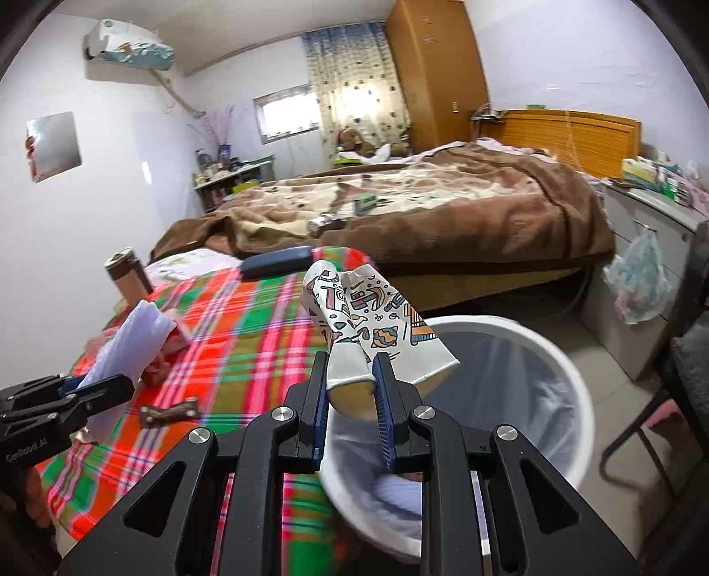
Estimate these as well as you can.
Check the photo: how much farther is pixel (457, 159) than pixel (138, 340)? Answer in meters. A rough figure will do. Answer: 1.31 m
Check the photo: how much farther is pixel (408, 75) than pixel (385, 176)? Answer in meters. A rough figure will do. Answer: 0.35 m
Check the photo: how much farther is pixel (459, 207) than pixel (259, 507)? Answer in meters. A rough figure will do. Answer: 0.65 m
